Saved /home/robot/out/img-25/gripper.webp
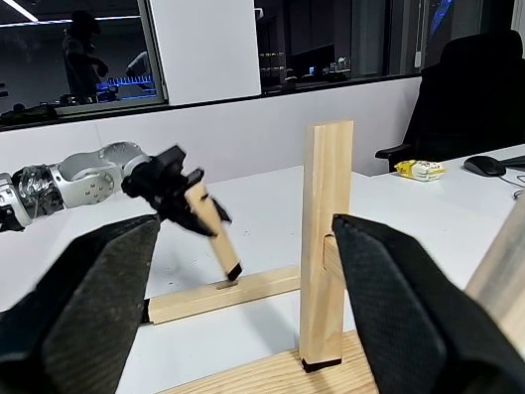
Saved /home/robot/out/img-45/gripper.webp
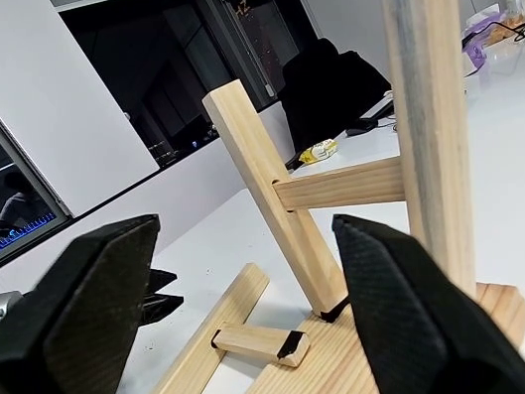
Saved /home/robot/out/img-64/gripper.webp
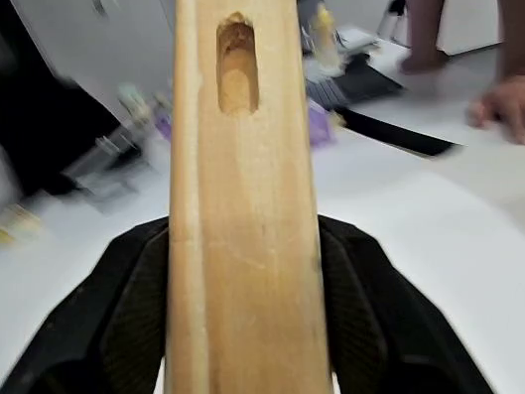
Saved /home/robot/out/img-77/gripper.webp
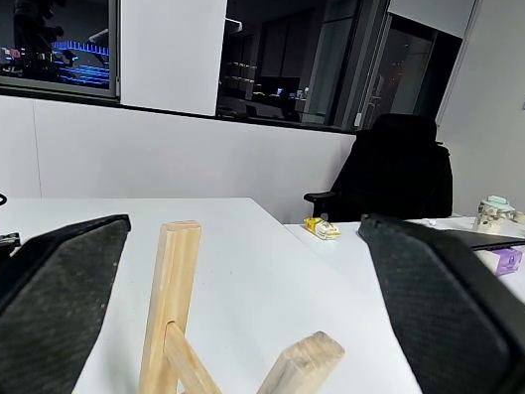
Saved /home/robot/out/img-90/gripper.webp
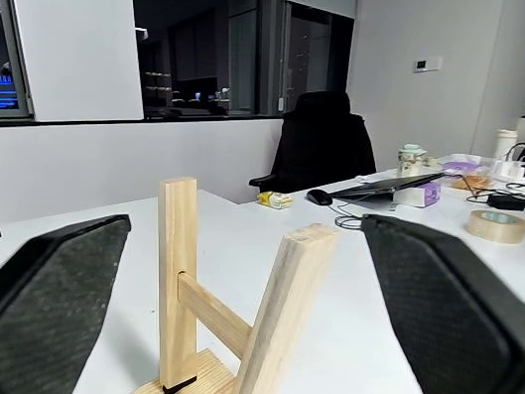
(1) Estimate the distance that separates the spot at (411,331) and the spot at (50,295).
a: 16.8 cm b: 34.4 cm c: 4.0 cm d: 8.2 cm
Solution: d
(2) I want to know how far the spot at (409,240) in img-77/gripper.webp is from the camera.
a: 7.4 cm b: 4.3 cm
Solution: a
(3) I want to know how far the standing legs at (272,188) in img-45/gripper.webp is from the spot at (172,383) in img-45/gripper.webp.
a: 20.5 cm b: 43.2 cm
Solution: a
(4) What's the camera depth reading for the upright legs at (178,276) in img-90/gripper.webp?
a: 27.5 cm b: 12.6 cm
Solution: a
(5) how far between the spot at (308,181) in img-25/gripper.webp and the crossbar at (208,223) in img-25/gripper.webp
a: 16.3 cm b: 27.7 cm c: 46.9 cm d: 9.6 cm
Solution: a
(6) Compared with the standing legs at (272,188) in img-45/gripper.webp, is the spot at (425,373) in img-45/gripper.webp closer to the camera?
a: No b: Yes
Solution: b
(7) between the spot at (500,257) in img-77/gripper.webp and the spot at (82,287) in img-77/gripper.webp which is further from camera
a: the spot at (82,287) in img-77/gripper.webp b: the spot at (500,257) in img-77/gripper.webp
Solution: b
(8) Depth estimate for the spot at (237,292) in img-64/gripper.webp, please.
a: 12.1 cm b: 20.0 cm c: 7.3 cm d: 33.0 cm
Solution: c
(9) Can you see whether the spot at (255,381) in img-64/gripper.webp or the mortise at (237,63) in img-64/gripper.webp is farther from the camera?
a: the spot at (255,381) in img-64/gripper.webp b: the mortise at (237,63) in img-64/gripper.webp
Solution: b
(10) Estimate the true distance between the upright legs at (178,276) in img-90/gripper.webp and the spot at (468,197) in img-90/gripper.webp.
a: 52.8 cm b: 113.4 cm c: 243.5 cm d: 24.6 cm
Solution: b
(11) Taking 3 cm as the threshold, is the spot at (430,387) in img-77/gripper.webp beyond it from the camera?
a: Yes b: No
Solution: a
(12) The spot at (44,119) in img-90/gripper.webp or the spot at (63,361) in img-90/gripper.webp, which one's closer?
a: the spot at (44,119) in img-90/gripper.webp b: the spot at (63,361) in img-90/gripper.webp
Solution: b
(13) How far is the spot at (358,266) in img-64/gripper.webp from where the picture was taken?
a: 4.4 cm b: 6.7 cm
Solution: b
